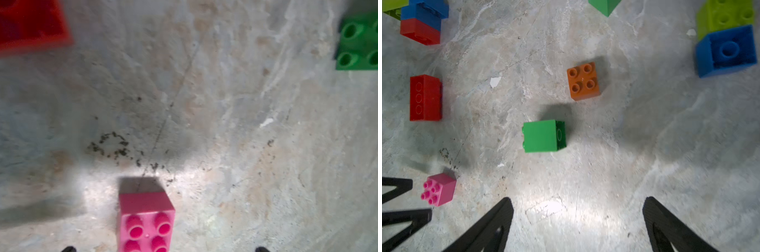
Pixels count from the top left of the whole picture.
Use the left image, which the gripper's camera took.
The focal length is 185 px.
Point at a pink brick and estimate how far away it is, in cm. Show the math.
Location: (146, 230)
Edges: (118, 228), (172, 228)
Apparent span = 172 − 118 = 54 px
Physical span ≈ 3.1 cm
Distance = focal length × physical span ÷ apparent span = 185 × 3.1 ÷ 54 = 10.6 cm
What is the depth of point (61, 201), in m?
0.106
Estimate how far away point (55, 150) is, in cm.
9.6
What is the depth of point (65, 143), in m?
0.096
